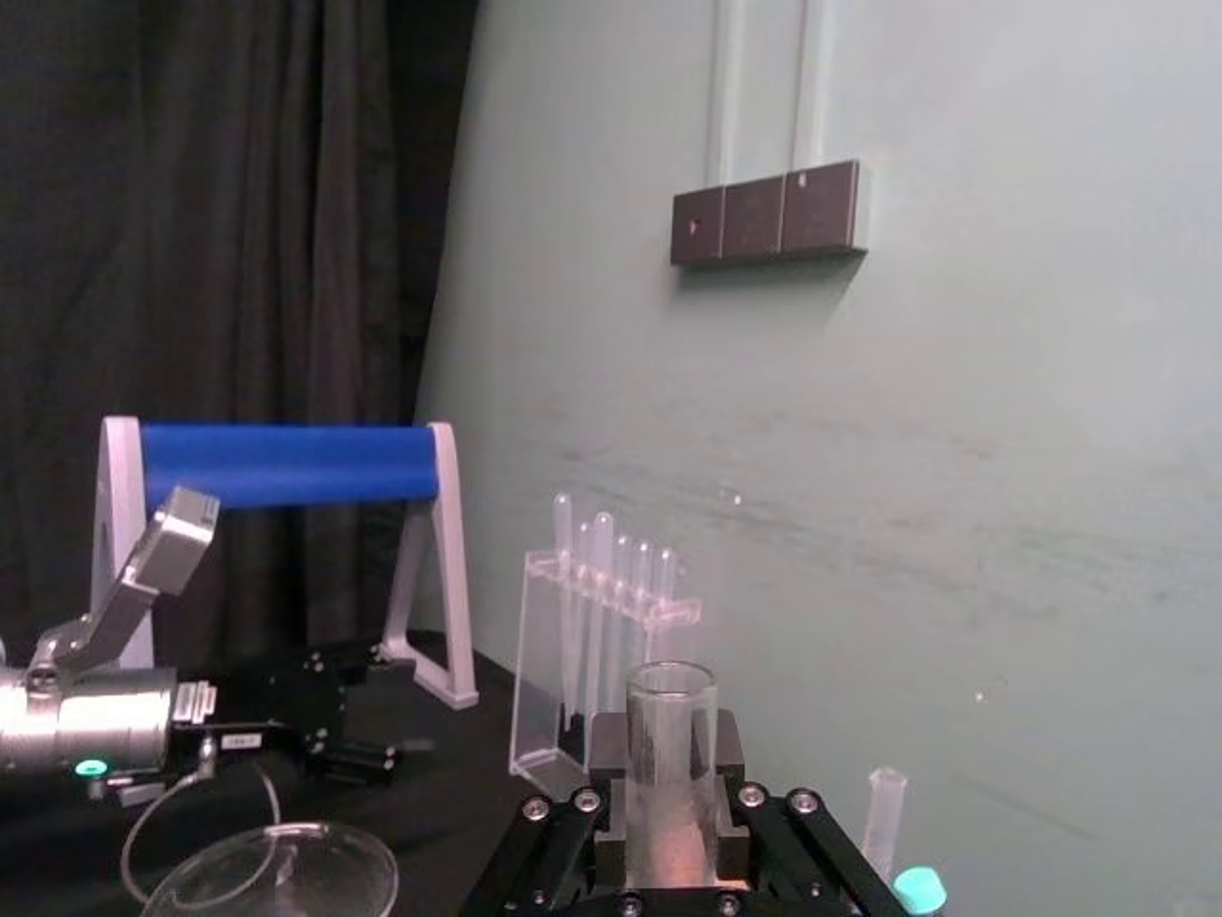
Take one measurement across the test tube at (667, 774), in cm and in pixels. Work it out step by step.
Physical size: about 1.7 cm
Edges: (628, 774), (713, 775)
Size in the image = sqrt((713 - 628)^2 + (775 - 774)^2) = 85 px
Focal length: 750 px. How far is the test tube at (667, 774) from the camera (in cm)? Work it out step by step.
Depth = focal length * physical size / size in the image = 750 * 1.7 / 85 = 15.0 cm
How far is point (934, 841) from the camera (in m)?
0.748
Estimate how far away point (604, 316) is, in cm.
111.6
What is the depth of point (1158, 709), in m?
0.605
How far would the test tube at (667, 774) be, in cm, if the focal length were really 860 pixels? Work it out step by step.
Depth = focal length * physical size / size in the image = 860 * 1.7 / 85 = 17.2 cm
